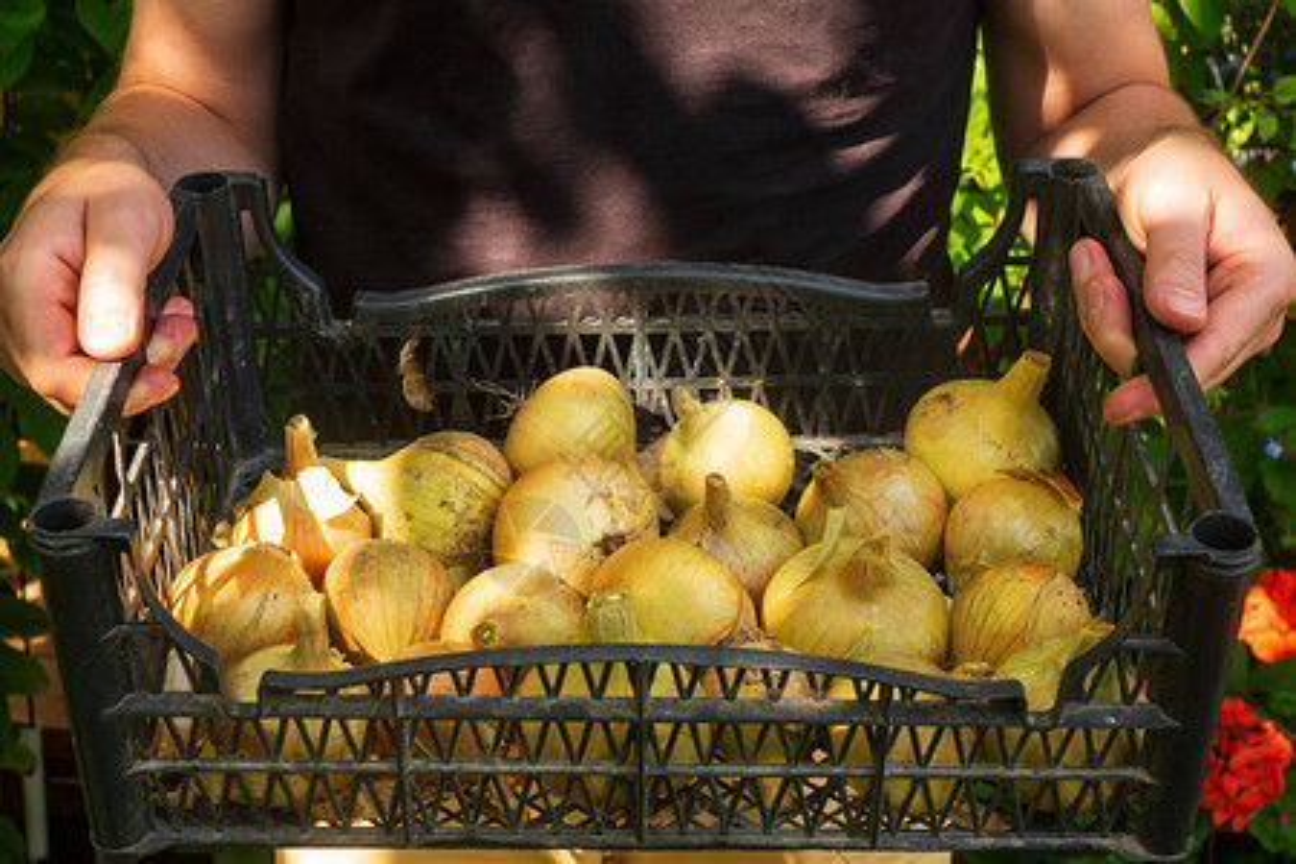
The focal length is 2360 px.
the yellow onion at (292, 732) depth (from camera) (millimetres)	838
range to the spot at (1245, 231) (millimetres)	965
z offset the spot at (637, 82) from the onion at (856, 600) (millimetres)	235
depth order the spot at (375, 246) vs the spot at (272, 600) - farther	spot at (375, 246)
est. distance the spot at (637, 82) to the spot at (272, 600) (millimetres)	356
